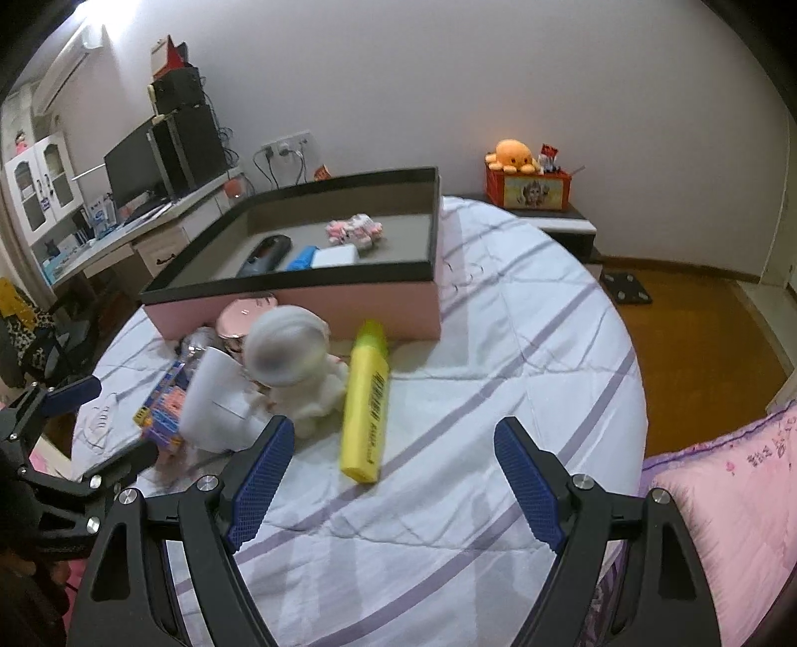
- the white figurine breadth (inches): 2.5
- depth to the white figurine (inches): 5.7
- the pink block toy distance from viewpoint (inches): 5.7
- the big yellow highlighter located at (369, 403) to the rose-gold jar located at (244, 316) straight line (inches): 3.8
